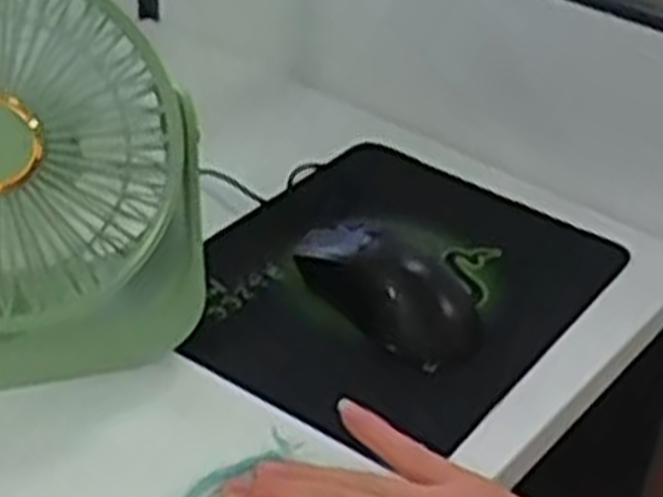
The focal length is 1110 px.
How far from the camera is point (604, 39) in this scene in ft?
2.223

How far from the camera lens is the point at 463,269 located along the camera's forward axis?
65.8 centimetres

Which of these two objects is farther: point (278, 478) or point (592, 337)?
point (592, 337)

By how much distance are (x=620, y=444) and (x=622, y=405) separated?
0.193ft

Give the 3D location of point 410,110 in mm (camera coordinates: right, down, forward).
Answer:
(56, -98, 795)

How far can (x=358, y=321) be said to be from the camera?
59.7 cm

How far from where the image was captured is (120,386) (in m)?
0.563

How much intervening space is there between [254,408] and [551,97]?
1.106 ft

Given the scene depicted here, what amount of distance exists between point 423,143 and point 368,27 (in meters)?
0.090

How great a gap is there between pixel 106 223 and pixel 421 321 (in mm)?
169

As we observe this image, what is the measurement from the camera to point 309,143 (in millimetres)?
874

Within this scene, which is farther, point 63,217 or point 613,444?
point 613,444

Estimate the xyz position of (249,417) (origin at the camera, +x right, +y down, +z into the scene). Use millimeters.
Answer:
(-40, 82, 542)

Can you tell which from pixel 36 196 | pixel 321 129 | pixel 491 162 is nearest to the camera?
pixel 36 196

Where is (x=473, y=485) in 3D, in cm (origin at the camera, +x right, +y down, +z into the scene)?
(6.2, 10.4, 48.0)

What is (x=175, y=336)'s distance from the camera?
1.885ft

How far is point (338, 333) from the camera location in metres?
0.597

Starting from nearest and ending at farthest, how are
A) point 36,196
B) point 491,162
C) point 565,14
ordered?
point 36,196
point 565,14
point 491,162

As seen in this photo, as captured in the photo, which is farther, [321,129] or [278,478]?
[321,129]

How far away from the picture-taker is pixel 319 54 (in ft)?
2.719

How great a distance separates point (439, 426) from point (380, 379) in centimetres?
4.0

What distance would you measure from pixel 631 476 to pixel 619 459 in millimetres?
26

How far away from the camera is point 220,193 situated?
0.698m
